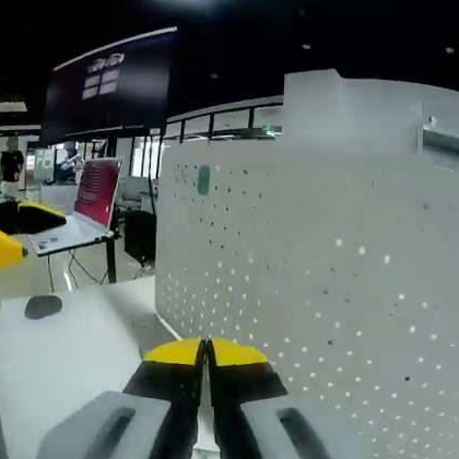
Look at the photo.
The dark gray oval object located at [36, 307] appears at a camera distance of forty-one centimetres.
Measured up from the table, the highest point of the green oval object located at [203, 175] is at thirty-three centimetres.
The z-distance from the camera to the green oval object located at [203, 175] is thirty-three centimetres.
